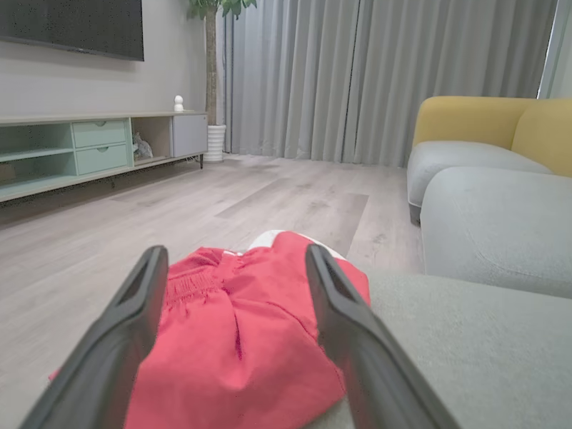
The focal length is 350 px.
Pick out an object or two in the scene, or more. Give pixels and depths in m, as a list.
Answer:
- TV console (63, 152): 1.707 m
- garment (235, 355): 0.219 m

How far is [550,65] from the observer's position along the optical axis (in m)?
3.028

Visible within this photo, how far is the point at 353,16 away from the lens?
3445 mm

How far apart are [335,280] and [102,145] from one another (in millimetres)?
2173

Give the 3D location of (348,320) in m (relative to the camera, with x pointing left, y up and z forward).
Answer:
(-0.013, -0.022, 0.075)

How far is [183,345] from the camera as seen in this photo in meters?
0.215

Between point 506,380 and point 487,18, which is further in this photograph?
point 487,18

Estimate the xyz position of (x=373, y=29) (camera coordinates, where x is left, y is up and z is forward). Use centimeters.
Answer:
(-80.6, 172.3, 343.3)

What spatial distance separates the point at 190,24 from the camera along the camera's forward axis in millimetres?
3151

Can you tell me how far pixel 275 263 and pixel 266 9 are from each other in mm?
3962

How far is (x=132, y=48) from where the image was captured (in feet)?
7.814

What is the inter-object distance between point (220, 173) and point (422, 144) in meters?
1.533

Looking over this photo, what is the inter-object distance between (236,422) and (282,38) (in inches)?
155.77

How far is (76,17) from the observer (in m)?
1.909

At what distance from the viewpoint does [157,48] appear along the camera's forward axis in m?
2.768

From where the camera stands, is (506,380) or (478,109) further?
(478,109)

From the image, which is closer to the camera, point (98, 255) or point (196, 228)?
point (98, 255)

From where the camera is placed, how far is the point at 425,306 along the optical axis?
0.404m
